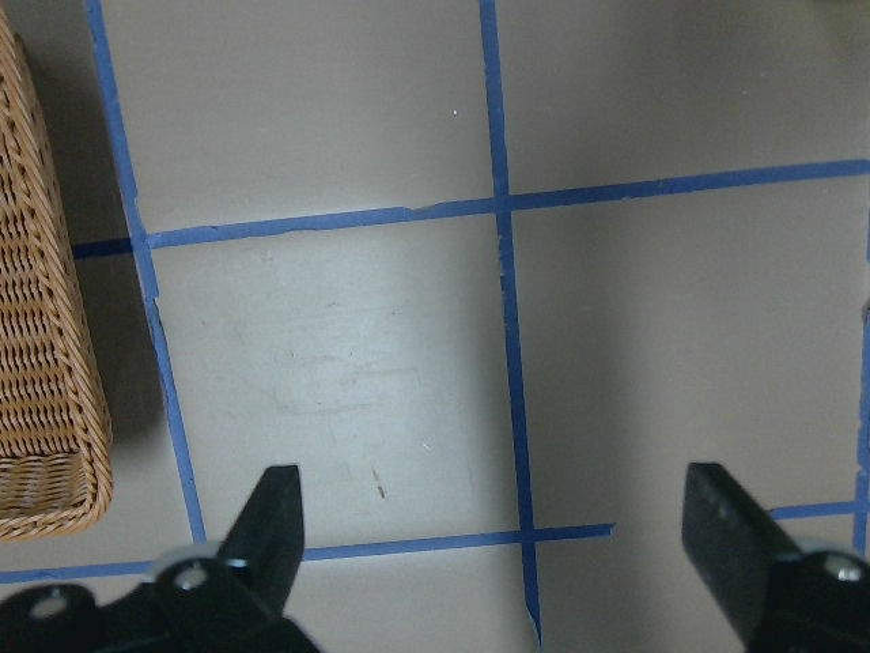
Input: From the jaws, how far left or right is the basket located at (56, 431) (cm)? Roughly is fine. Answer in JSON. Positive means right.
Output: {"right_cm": -28}
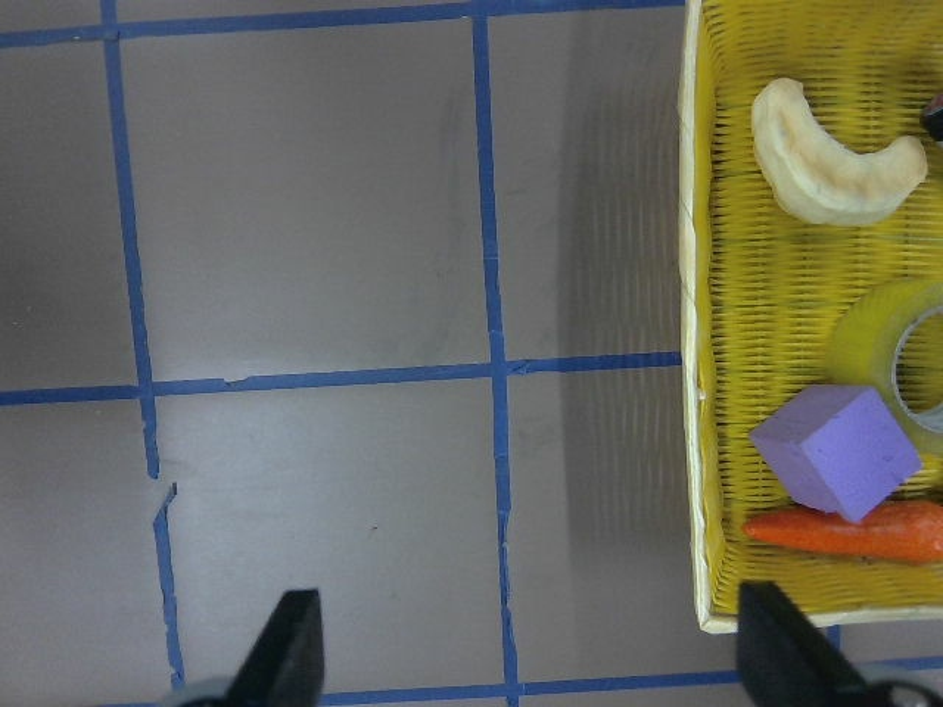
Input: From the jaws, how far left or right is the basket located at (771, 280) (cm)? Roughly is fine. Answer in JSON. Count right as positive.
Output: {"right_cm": 19}
